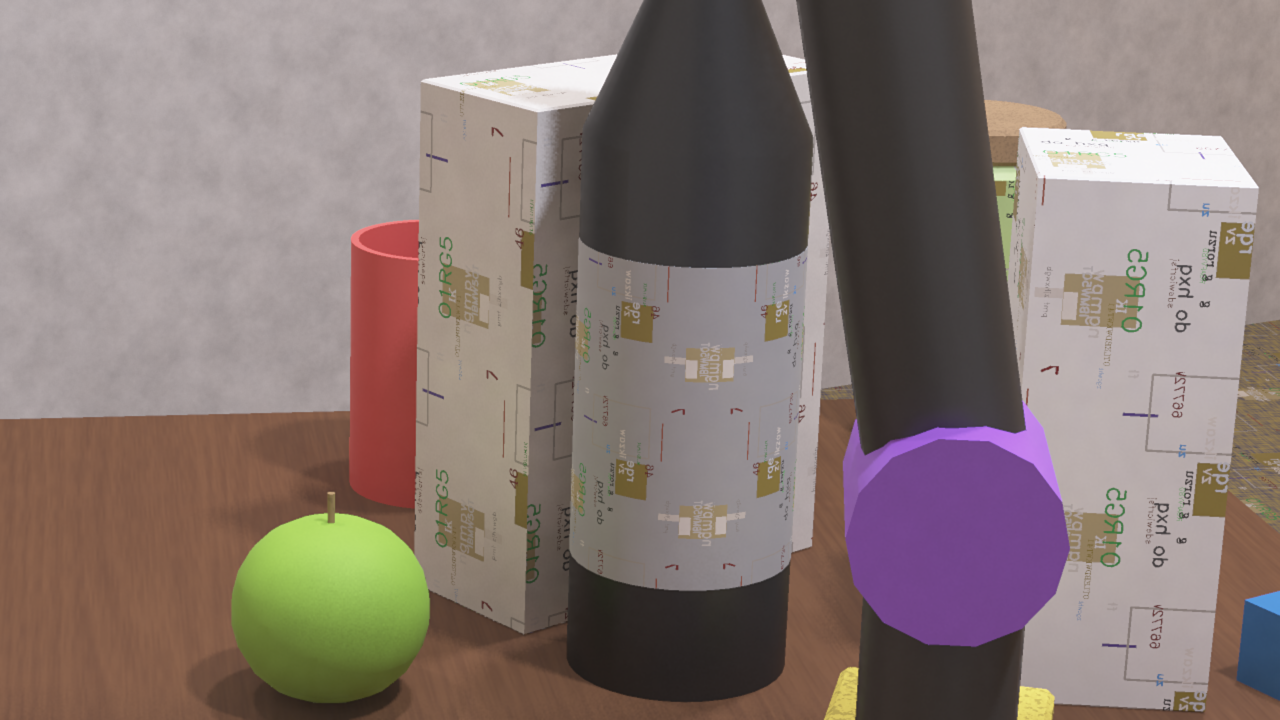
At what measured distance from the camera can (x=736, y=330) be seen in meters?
0.89

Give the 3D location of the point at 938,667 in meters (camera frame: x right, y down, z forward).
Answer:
(0.074, 0.076, 0.679)

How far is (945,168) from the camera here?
646 millimetres

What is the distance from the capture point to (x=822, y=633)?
984 millimetres

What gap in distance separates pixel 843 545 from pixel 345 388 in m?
2.88

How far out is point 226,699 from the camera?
35.81 inches

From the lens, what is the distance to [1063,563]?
66.0 cm

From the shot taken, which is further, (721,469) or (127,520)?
(127,520)

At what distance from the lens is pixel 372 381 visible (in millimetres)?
1087

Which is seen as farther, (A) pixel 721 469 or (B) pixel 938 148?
(A) pixel 721 469

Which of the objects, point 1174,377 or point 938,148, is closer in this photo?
point 938,148

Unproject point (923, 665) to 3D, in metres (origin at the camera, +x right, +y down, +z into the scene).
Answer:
(0.070, 0.075, 0.680)

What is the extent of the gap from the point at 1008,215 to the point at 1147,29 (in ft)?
11.40

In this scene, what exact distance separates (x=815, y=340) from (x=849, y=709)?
0.22 metres

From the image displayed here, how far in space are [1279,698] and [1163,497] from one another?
9.0 centimetres

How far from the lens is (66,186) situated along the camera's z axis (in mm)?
3607

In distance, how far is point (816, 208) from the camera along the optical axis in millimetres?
1023

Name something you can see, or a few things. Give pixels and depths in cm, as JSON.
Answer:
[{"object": "box", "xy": [1131, 398], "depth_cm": 89.8}]
